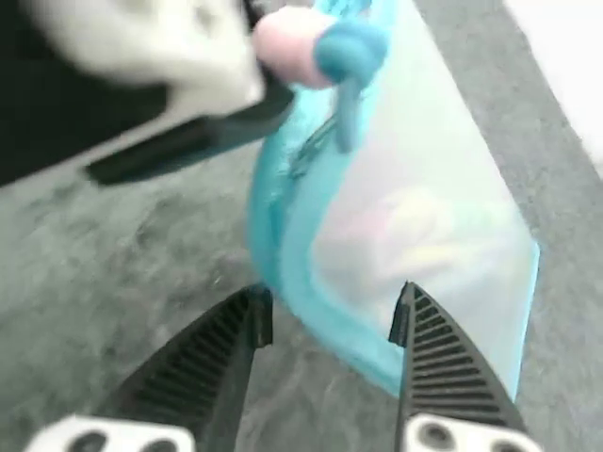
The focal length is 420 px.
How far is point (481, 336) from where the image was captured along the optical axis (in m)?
0.236

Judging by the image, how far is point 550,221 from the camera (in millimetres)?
322

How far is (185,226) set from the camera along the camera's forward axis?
0.659ft

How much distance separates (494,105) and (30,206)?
32.3 cm

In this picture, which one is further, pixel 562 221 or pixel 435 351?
pixel 562 221

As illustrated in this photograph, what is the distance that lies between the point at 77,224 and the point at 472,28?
346mm

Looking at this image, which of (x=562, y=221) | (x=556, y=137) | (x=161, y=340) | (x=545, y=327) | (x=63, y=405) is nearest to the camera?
(x=63, y=405)

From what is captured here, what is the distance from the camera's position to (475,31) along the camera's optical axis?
0.367m

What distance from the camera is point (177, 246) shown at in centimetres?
19.6

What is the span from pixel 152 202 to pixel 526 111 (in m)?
0.312

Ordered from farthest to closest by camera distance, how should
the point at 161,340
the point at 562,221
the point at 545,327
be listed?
the point at 562,221 > the point at 545,327 > the point at 161,340

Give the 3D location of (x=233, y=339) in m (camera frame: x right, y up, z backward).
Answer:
(-0.019, -0.028, -0.106)

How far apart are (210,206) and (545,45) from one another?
361 mm

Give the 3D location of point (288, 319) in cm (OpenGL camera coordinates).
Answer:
(-1.1, -4.6, -20.8)

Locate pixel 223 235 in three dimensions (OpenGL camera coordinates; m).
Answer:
(-0.043, -0.005, -0.207)

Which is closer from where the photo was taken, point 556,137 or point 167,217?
point 167,217

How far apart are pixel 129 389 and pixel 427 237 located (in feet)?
0.615

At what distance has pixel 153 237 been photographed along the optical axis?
0.193m

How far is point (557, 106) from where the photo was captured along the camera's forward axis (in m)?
0.381

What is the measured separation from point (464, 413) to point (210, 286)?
139mm

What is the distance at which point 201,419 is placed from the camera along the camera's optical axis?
0.264ft

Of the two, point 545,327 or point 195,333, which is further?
point 545,327

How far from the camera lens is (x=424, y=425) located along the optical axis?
7.6 centimetres
